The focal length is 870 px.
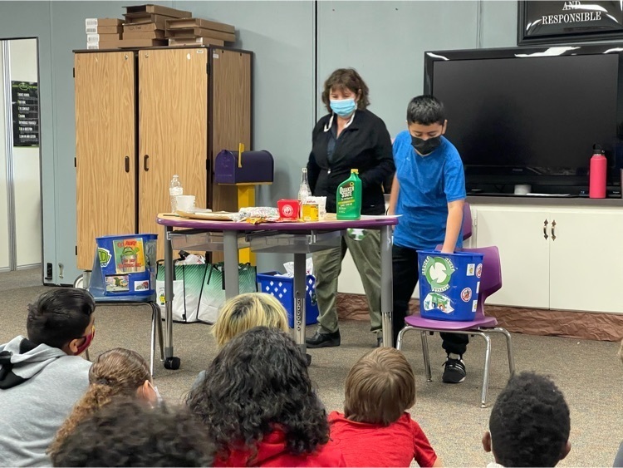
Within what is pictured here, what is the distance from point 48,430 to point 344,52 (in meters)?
4.25

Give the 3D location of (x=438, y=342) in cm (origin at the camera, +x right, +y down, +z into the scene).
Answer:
(74, 63, 507)

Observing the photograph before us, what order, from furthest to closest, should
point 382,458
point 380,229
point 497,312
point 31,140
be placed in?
point 31,140 → point 497,312 → point 380,229 → point 382,458

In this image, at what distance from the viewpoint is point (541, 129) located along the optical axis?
5238 millimetres

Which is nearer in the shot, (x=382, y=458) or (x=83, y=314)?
(x=382, y=458)

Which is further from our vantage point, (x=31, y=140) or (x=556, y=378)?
(x=31, y=140)

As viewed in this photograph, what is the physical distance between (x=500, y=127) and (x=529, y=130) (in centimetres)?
18

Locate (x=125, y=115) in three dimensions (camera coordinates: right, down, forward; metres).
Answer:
(-1.34, -0.85, 6.23)

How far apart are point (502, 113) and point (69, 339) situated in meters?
3.54

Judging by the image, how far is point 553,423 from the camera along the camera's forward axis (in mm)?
1584

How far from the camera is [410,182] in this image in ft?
13.2

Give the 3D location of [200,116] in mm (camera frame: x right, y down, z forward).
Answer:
(-756, -799, 5918)

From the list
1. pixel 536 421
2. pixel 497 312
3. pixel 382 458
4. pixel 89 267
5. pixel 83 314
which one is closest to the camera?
pixel 536 421

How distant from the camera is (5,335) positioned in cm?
513

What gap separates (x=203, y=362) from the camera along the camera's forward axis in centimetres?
451

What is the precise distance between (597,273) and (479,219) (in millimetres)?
741

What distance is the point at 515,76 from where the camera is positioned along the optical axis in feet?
17.3

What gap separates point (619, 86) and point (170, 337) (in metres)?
2.92

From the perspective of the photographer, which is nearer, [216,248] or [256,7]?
[216,248]

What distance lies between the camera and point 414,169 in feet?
13.1

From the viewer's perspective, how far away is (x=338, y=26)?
5.94 meters

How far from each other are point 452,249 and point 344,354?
3.77ft

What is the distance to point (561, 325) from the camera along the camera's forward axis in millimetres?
5141
